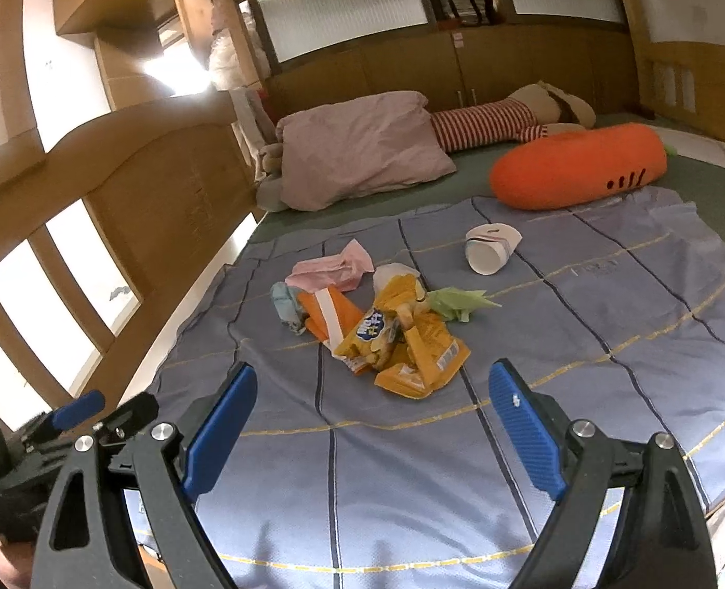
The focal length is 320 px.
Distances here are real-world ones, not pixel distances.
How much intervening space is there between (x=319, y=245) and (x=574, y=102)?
1045 mm

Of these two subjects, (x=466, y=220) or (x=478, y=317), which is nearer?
(x=478, y=317)

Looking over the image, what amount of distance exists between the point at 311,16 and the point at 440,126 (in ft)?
2.781

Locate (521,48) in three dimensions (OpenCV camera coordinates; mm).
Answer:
(693, -1081, 967)

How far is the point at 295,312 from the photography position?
1.428 feet

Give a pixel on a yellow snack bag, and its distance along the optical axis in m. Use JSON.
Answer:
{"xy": [412, 340], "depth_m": 0.300}

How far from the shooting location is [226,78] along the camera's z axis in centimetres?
109.9

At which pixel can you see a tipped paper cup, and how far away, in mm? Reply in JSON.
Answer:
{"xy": [489, 249], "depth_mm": 422}

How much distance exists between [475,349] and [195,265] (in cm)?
62.7

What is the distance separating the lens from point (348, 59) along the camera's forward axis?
1.086 metres

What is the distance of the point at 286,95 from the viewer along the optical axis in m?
1.176

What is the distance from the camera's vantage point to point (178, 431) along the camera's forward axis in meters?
0.074

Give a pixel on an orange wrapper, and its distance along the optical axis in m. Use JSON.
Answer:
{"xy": [327, 315], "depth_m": 0.408}

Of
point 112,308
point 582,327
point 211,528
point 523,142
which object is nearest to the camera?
point 211,528

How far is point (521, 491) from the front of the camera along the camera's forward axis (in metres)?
0.207

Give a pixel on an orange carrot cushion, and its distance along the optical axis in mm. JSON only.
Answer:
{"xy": [577, 168], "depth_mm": 454}

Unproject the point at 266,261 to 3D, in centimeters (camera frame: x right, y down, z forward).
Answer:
(-21.2, -7.2, 68.8)

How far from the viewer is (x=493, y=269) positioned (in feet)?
1.414

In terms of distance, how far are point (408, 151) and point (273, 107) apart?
77.1 cm

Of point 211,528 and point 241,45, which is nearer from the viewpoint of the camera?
point 211,528

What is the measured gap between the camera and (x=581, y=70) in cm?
96.5
